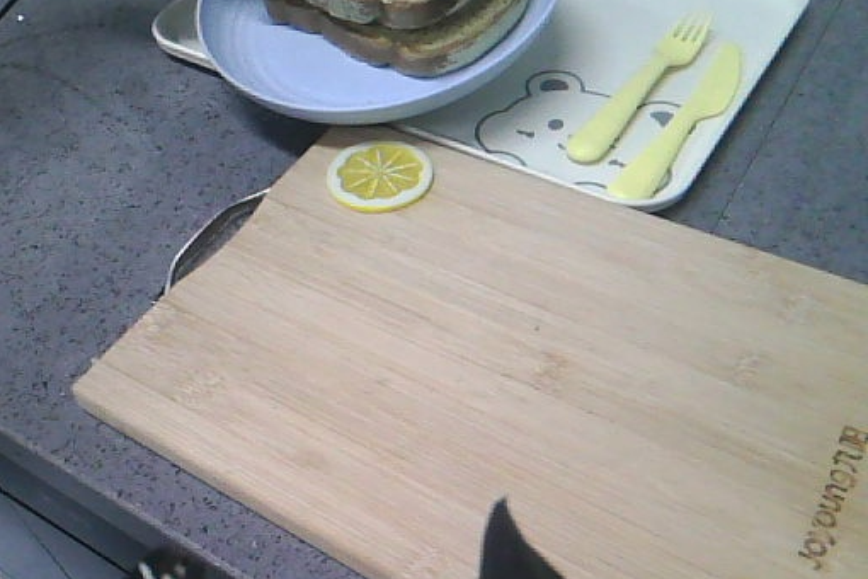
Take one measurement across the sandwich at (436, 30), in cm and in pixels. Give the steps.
Physical size ≈ 13.3 cm
Opposite edges: (300, 30), (511, 30)
Size in pixels = 511 - 300 = 211 px
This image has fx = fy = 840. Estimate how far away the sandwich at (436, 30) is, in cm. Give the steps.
Distance from the camera = focal length · physical size / size in pixels = 840 · 13.3 / 211 = 52.9 cm
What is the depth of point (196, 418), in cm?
38.0
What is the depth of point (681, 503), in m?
0.332
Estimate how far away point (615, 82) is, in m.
0.522
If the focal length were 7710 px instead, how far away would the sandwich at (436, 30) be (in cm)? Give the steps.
Distance from the camera = focal length · physical size / size in pixels = 7710 · 13.3 / 211 = 486.0 cm
